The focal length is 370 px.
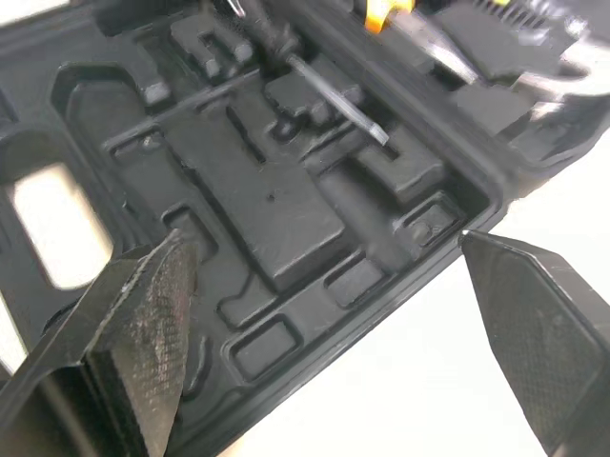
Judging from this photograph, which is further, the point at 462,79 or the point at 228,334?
the point at 462,79

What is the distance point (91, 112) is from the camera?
7.32 inches

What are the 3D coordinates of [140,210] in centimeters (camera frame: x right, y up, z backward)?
(-7.0, 0.8, -15.7)

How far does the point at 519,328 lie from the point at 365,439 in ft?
0.293

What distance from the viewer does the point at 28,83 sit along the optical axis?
179 millimetres

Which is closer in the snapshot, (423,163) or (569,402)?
(569,402)

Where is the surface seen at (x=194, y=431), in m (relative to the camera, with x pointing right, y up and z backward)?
(-0.035, -0.064, -0.117)

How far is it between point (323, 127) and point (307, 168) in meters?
0.023

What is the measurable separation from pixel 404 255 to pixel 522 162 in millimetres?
68

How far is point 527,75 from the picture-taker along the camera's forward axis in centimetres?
19.7

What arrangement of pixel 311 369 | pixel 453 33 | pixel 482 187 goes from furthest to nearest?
pixel 453 33 → pixel 482 187 → pixel 311 369

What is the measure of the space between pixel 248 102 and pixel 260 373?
12.7 centimetres

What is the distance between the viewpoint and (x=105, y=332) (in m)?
0.055

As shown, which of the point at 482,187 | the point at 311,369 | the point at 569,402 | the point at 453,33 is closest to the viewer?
the point at 569,402

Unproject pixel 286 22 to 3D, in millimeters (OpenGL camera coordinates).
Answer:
(-10, 115, -206)

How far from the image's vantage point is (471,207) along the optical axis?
166mm

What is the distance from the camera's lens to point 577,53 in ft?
0.688

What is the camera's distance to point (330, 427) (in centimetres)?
13.9

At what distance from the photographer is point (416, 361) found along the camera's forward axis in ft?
0.499

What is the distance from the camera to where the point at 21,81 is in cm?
17.9

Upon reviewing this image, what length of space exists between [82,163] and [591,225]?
0.245m

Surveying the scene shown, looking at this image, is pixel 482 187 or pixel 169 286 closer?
pixel 169 286

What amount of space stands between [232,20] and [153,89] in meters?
0.063
